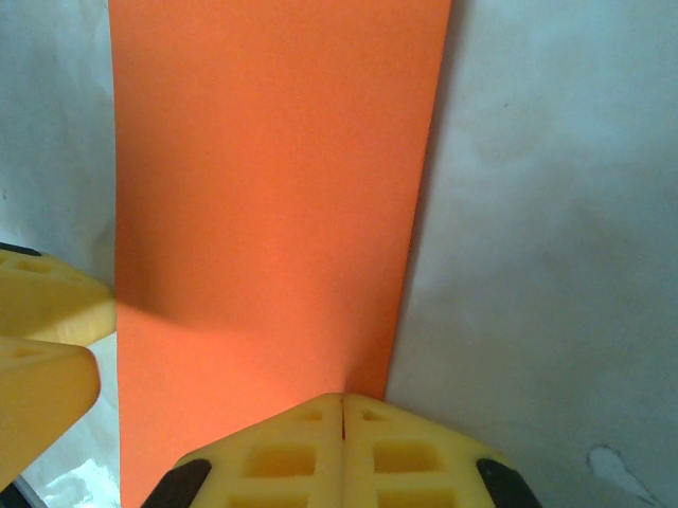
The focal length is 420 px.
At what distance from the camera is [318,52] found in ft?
0.252

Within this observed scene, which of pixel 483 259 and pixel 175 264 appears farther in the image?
pixel 175 264

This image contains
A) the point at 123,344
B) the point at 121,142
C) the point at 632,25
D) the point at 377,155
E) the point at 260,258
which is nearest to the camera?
the point at 632,25

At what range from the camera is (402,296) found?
0.080 meters

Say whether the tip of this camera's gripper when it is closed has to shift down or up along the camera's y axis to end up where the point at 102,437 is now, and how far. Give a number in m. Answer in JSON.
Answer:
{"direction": "down", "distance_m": 0.043}

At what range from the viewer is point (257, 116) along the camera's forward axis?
89 mm

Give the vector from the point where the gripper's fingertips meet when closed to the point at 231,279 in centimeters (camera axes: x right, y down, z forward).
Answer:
(-2.8, -3.0, 1.2)

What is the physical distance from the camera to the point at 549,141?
2.37 inches

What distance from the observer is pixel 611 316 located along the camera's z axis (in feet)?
0.199

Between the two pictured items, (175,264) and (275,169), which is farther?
(175,264)

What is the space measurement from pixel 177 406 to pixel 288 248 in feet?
0.255

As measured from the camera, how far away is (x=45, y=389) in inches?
3.64

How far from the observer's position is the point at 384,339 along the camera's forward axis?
0.274ft

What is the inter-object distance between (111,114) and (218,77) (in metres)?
0.049

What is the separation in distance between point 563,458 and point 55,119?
0.569ft

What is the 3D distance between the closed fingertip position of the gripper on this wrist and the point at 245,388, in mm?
32

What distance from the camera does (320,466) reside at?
0.063m

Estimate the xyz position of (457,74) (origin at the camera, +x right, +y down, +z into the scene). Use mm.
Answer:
(19, -29, 65)

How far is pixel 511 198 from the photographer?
0.065 m

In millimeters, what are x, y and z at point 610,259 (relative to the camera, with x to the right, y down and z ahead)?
(39, 0, 59)

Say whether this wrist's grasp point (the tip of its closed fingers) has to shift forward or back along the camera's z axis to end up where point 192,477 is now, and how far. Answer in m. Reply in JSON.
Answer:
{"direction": "back", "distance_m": 0.034}

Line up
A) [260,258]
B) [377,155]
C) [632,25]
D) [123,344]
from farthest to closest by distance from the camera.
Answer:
[123,344] > [260,258] > [377,155] > [632,25]

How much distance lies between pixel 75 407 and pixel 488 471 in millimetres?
95

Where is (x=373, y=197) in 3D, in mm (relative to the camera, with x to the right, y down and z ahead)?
(6, -11, 77)

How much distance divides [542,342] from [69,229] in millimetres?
161

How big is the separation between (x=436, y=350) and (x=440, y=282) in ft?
0.045
